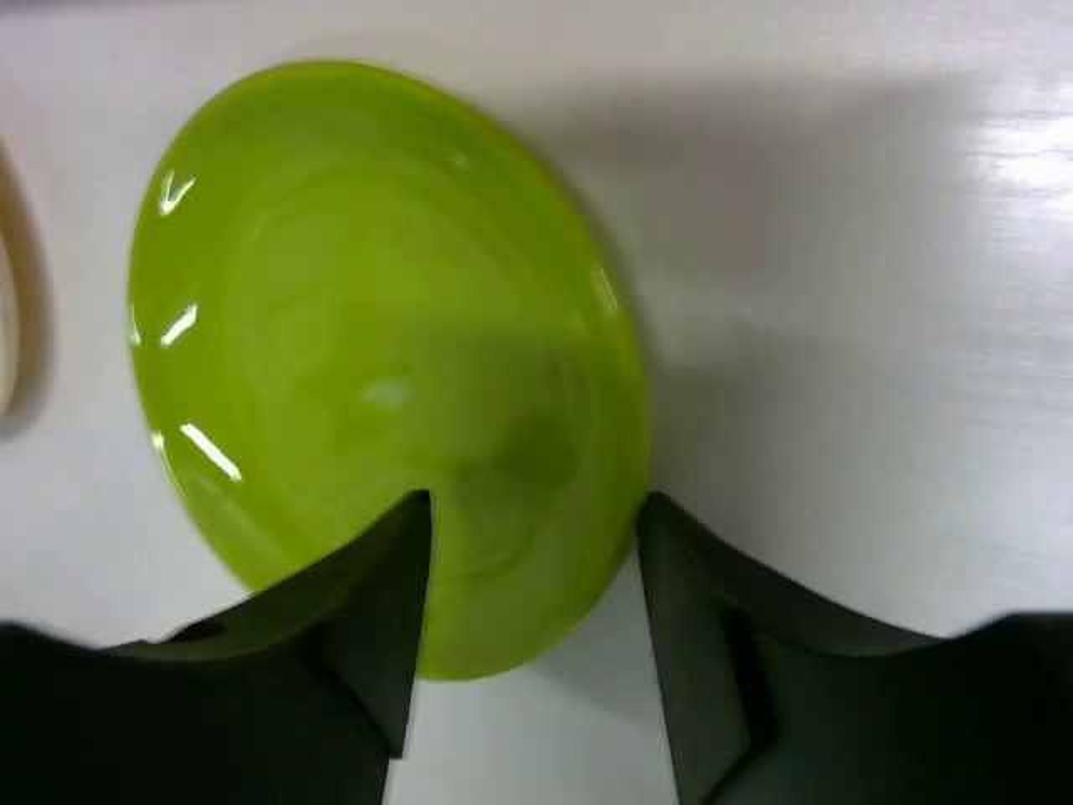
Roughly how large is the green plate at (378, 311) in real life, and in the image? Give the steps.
True size ~ 14.7 cm
Edge pixels: (243, 80), (531, 656)
Apparent size = sqrt((531 - 243)**2 + (656 - 80)**2) = 644 px
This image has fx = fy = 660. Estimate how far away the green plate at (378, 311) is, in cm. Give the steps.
Distance from the camera = focal length * true size / apparent size = 660 * 14.7 / 644 = 15.1 cm
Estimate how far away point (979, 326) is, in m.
0.109
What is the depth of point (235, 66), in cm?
15.6
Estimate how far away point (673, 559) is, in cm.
10.8
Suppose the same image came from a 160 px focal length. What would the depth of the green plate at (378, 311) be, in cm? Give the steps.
Distance from the camera = focal length * true size / apparent size = 160 * 14.7 / 644 = 3.7 cm
